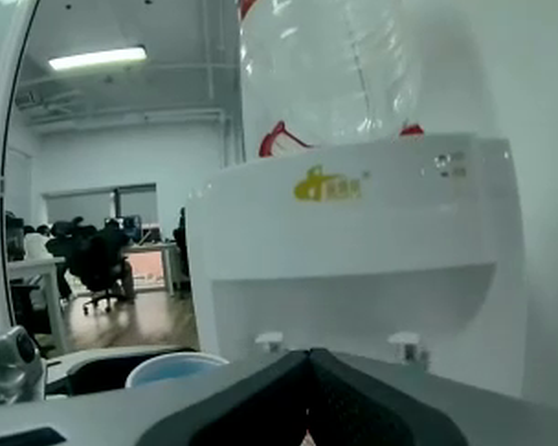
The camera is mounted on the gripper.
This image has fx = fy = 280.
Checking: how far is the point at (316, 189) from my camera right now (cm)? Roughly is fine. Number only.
22
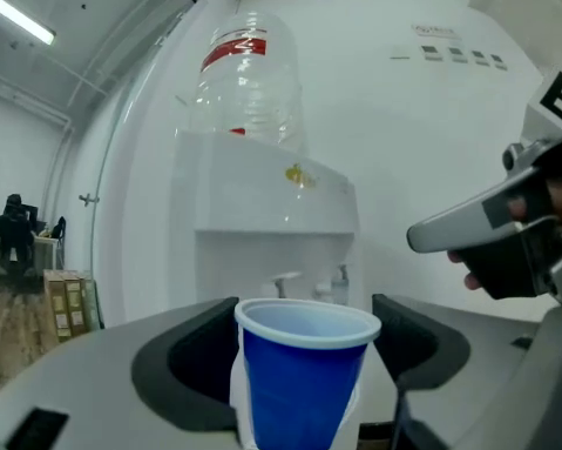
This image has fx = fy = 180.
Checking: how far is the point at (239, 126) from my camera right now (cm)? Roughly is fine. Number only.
26
